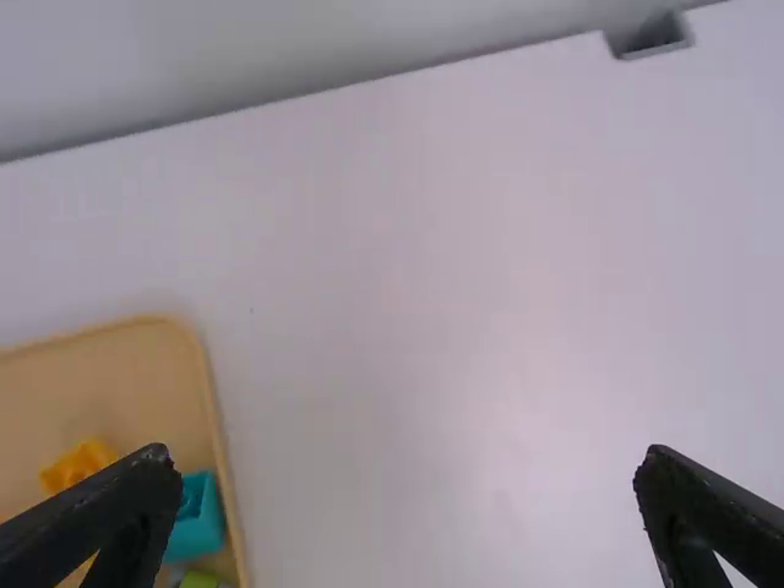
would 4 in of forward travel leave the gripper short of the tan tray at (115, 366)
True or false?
True
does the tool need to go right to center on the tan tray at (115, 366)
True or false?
False
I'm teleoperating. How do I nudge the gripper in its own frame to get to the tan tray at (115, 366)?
Left: 6.9 in / down: 3.6 in / forward: 6.7 in
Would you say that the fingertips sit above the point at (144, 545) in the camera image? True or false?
True
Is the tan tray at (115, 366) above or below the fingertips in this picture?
Above
